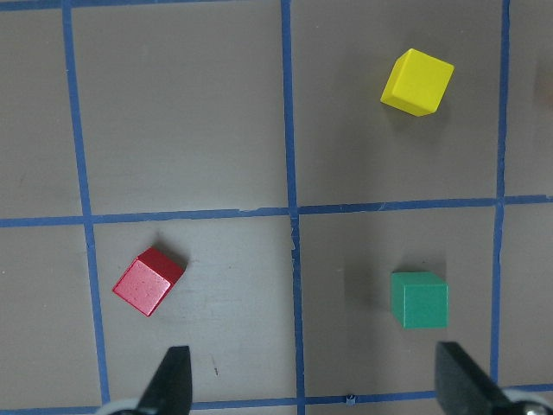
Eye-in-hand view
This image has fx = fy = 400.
The gap between the jaw tips and the red block near (152, 274) is about 31.1 centimetres.
